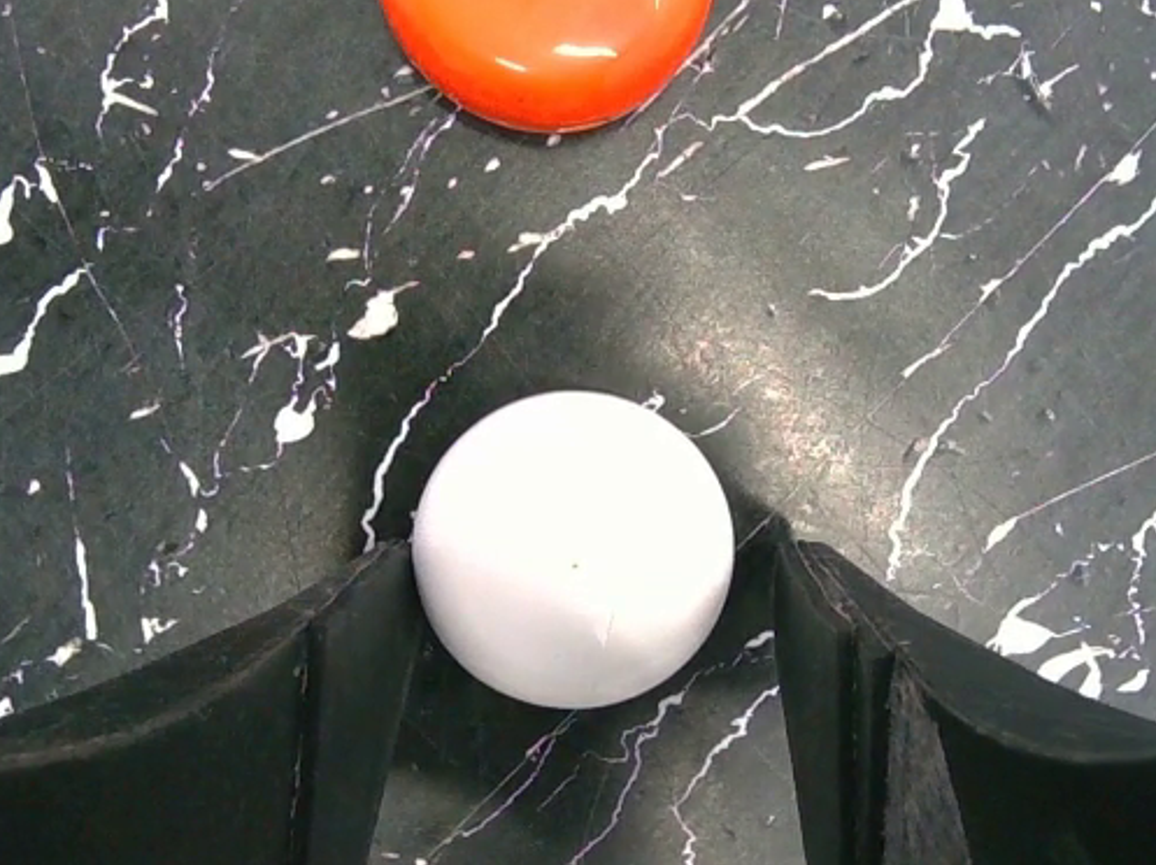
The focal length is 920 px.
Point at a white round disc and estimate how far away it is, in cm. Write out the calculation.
Position in the image: (575, 522)
Edges: (460, 662), (685, 437)
Size in pixels = √((685 − 460)² + (662 − 437)²) = 318 px
True size ≈ 4.8 cm
Depth = focal length × true size ÷ size in pixels = 920 × 4.8 ÷ 318 = 13.9 cm
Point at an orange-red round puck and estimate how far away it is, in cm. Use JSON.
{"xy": [547, 5], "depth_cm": 12.4}
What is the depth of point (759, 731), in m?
0.16
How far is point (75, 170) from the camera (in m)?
0.14
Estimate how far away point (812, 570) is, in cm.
12.6
